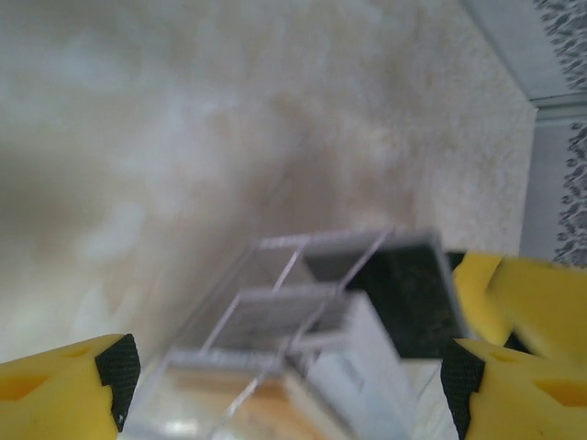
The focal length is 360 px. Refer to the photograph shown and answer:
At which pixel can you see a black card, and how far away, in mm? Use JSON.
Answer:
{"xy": [404, 293], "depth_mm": 149}

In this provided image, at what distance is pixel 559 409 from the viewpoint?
58 millimetres

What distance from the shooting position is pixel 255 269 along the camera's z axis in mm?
178

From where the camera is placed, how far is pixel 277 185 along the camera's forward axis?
18.2cm

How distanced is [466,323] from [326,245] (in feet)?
0.231

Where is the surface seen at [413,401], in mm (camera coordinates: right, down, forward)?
(60, 84, 170)

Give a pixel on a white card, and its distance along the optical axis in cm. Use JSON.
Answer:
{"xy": [353, 353], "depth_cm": 12.6}

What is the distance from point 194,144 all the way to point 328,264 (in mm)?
74

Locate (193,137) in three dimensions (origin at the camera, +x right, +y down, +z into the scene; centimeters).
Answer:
(-3.9, -3.5, 14.7)

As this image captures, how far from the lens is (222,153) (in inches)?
6.21

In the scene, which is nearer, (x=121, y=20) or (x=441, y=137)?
(x=121, y=20)

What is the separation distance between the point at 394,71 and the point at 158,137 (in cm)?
18.4

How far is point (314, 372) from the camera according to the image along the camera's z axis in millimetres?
125

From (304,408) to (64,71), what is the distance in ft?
0.450

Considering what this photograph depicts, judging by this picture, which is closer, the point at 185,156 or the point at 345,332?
the point at 345,332

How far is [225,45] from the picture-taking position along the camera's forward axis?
6.05 inches

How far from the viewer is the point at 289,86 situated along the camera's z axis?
7.16 inches

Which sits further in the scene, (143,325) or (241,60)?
(241,60)

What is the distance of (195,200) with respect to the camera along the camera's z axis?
0.495ft
